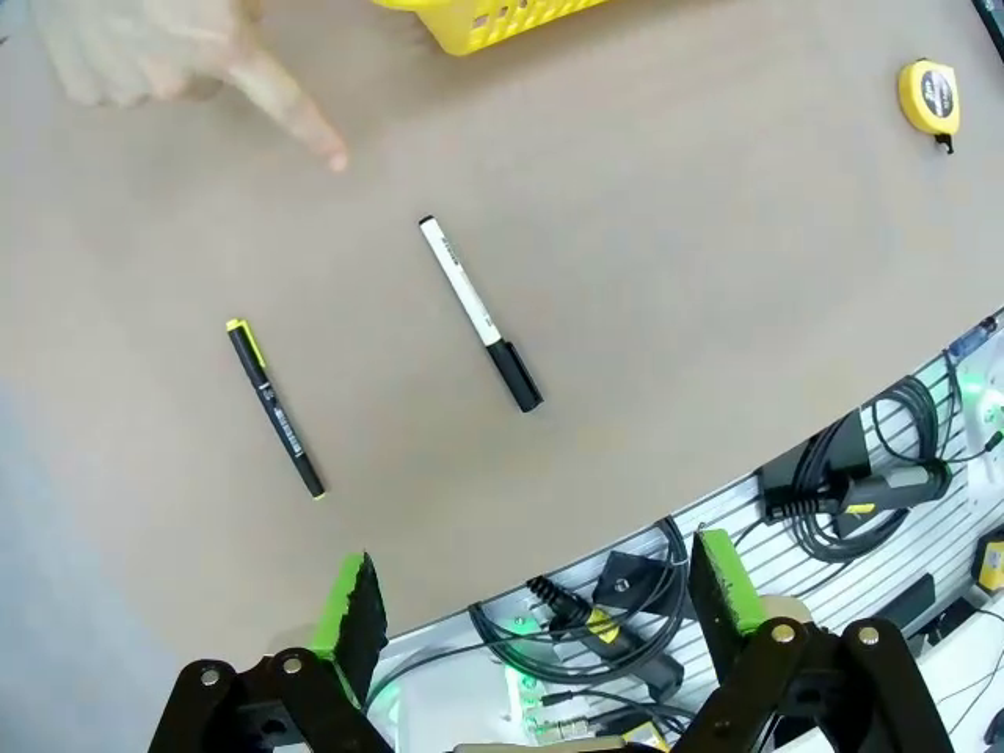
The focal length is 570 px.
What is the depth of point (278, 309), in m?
0.35
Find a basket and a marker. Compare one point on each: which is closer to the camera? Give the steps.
Basket: pixel (465, 27), depth ≈ 25.3 cm
Marker: pixel (504, 353), depth ≈ 35.2 cm
Compare the depths: 25.3 < 35.2
Closer to the camera: basket
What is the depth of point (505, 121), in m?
0.33
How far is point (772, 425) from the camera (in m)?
0.39
